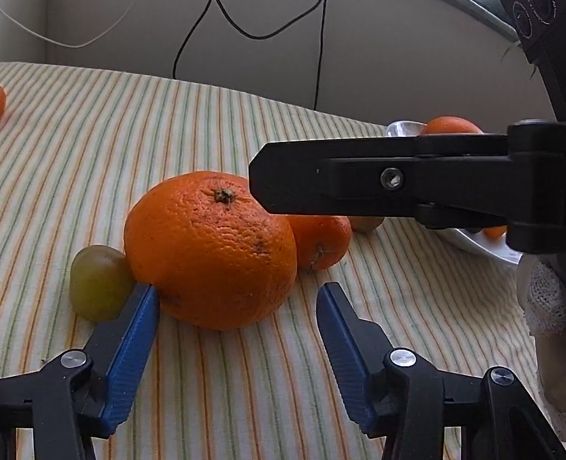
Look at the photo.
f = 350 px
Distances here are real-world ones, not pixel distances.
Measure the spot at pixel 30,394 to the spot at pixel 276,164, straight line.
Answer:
8.5 cm
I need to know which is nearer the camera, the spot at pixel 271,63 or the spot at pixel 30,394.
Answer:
The spot at pixel 30,394
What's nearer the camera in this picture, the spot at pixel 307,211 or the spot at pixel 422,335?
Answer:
The spot at pixel 307,211
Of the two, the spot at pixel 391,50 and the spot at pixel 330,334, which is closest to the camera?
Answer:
The spot at pixel 330,334
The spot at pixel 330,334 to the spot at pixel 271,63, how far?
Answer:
46.0 cm
